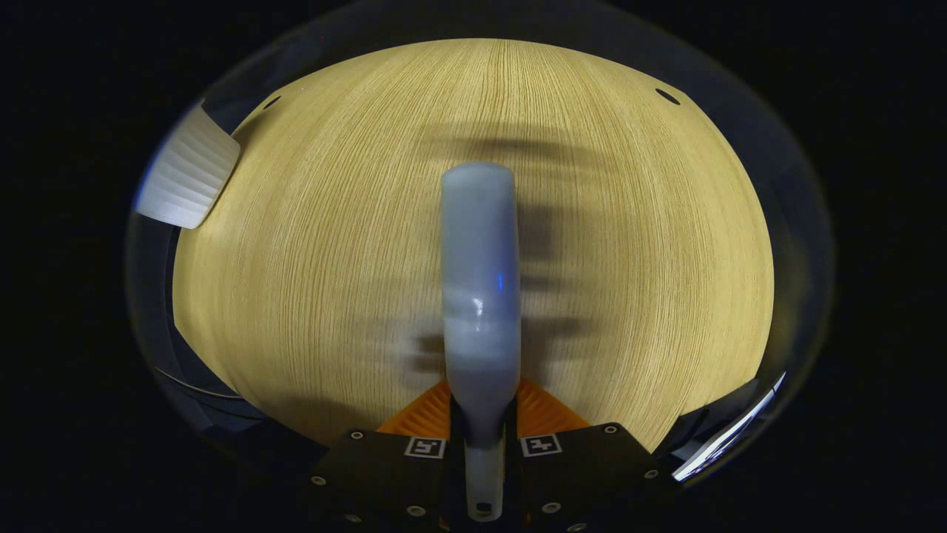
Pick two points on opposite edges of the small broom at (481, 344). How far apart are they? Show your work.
Real size ≈ 3.4 cm
Edges: (444, 345), (520, 343)
Apparent size = sqrt((520 - 444)^2 + (345 - 343)^2) = 76 px
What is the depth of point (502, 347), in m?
0.097
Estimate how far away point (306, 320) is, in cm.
13.8
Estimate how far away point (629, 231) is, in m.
0.142
